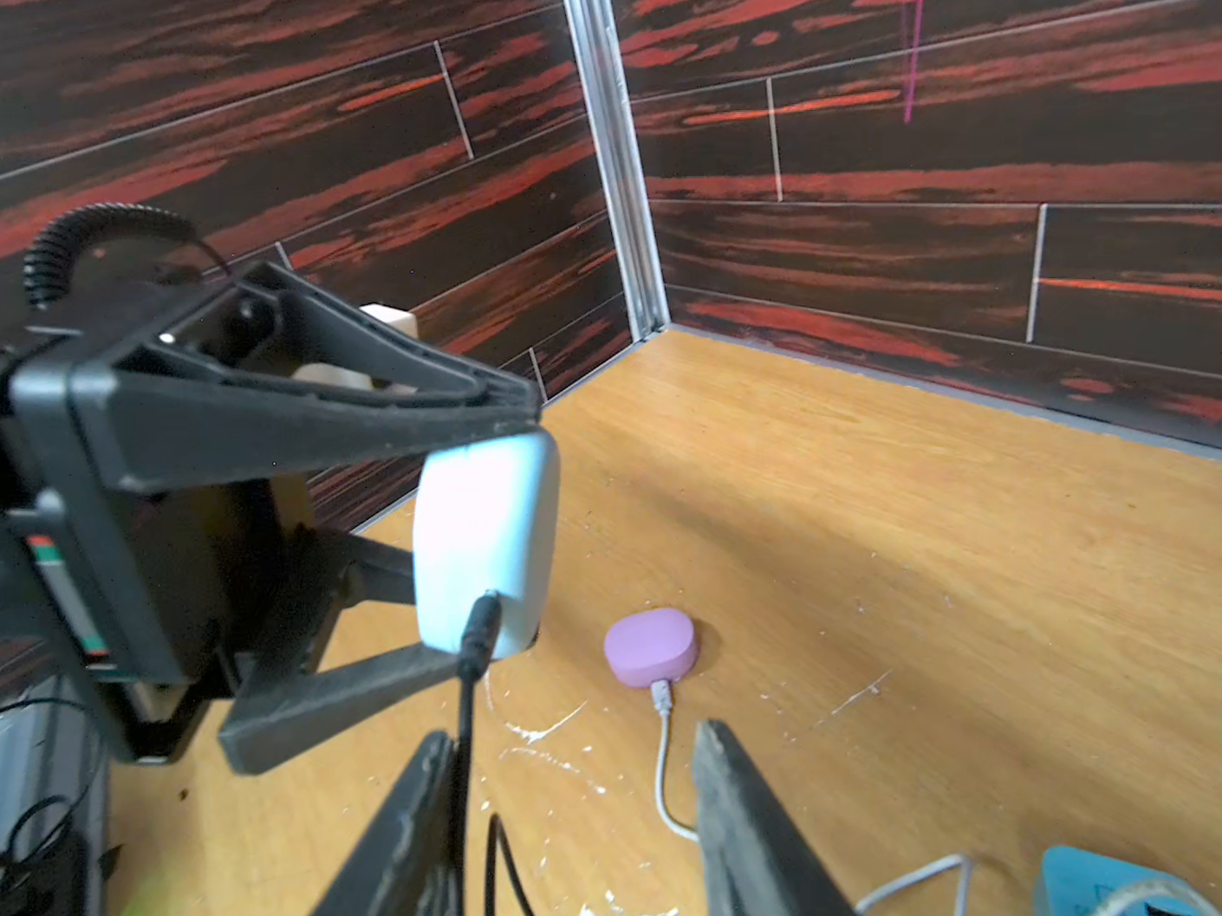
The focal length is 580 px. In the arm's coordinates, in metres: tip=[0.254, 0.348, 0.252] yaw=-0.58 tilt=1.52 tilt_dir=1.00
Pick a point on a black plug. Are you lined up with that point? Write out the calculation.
Black plug: at (480, 635)
Where the gripper would land if lowered straight down: below the picture
Error right in the picture ≈ -0.017 m
Error up in the picture ≈ 0.024 m
Picture right, in the arm's axes = (cos(yaw), sin(yaw)) = (cos(-0.58), sin(-0.58)) = (0.836, -0.548)
Picture up, in the arm's axes = (-sin(yaw), cos(yaw)) = (0.548, 0.836)
Move = error right * picture right + error up * picture up = -0.017 * (0.836, -0.548) + 0.024 * (0.548, 0.836) = (-0.001, 0.029) m
Goal = tip + move = (0.254, 0.348) + (-0.001, 0.029) = (0.253, 0.377) m
Length of the move = sqrt((-0.001)^2 + 0.029^2) = 0.029 m
Lined up (within 0.02 m)? 0.029 >= 0.02, so no
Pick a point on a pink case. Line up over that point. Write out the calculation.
Pink case: at (651, 646)
Where the gripper would land if lowered straight down: below the picture
Error right in the picture ≈ 0.000 m
Error up in the picture ≈ 0.203 m
Picture right, in the arm's axes = (cos(yaw), sin(yaw)) = (cos(-0.58), sin(-0.58)) = (0.836, -0.548)
Picture up, in the arm's axes = (-sin(yaw), cos(yaw)) = (0.548, 0.836)
Move = error right * picture right + error up * picture up = 0.000 * (0.836, -0.548) + 0.203 * (0.548, 0.836) = (0.111, 0.170) m
Goal = tip + move = (0.254, 0.348) + (0.111, 0.170) = (0.365, 0.518) m
Length of the move = sqrt(0.111^2 + 0.170^2) = 0.203 m
Lined up before the move (within 0.02 m)? 0.203 >= 0.02, so no
